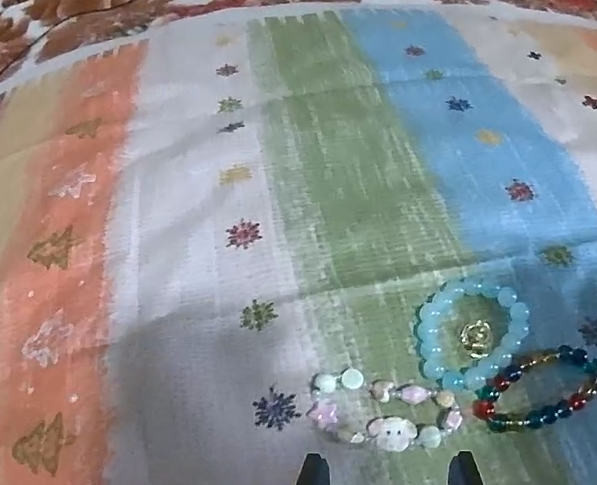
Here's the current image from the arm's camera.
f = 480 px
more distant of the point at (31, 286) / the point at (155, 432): The point at (31, 286).
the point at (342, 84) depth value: 0.423 metres.
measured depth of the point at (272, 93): 0.418 metres.
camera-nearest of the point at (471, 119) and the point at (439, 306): The point at (439, 306).
